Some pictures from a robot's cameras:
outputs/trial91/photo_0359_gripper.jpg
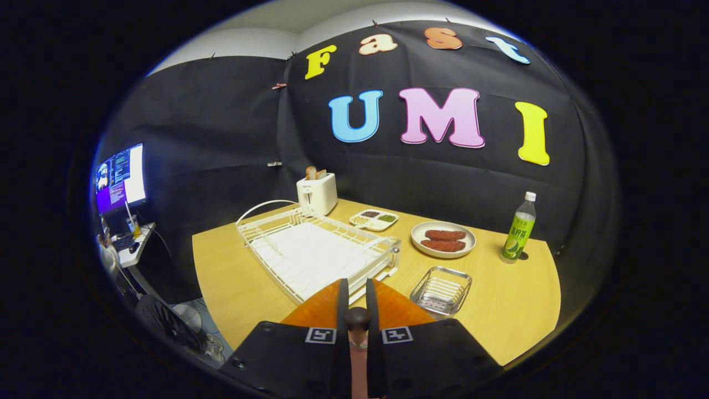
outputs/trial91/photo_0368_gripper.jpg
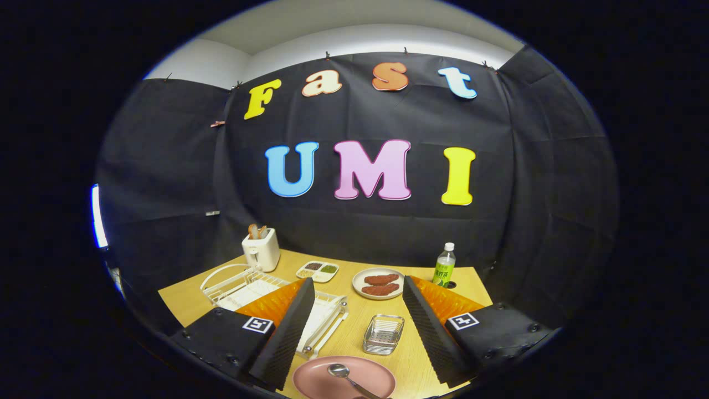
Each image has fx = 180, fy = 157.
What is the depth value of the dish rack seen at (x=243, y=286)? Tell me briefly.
About 52 centimetres.
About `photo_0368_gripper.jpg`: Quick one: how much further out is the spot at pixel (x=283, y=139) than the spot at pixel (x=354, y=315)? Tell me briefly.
Roughly 38 centimetres.
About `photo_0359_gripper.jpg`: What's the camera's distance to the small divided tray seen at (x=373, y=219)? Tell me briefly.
Somewhere near 65 centimetres.
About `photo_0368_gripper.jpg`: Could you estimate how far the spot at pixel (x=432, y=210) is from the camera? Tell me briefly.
Estimated at 77 centimetres.
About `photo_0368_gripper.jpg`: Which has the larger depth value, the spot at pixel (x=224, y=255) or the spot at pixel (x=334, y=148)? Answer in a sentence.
The spot at pixel (x=224, y=255) is further away.
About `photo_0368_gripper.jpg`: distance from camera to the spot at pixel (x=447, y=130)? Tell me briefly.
Around 70 centimetres.
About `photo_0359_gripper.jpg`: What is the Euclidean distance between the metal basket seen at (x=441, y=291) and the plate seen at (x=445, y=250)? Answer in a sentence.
It comes to 19 centimetres.
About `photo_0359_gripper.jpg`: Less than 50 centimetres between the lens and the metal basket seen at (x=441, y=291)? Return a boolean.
true
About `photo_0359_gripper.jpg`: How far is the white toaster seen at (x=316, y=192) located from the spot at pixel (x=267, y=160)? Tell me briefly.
Around 64 centimetres, point to point.
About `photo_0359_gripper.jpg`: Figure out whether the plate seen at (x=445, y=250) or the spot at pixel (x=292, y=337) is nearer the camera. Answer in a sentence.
That would be the spot at pixel (x=292, y=337).
